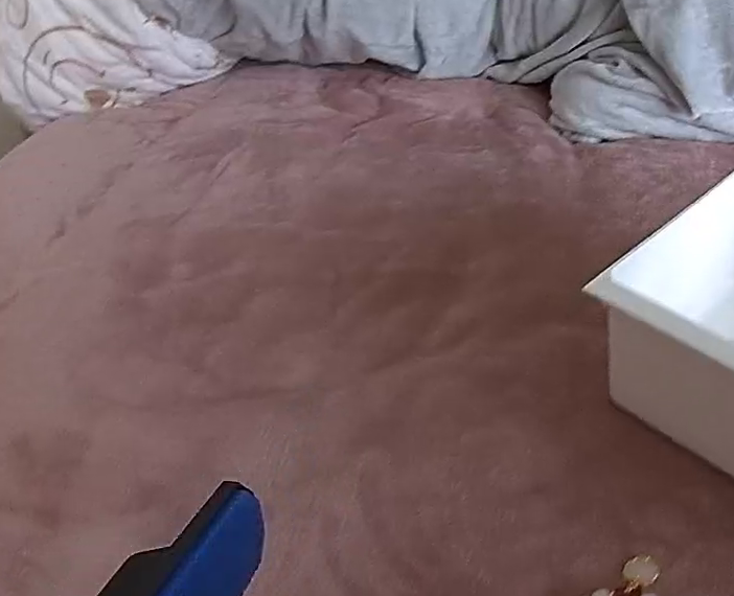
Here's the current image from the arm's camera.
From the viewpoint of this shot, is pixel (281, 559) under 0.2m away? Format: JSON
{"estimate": false}
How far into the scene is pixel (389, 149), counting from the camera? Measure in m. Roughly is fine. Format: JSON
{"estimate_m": 0.66}
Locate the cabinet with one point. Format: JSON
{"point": null}
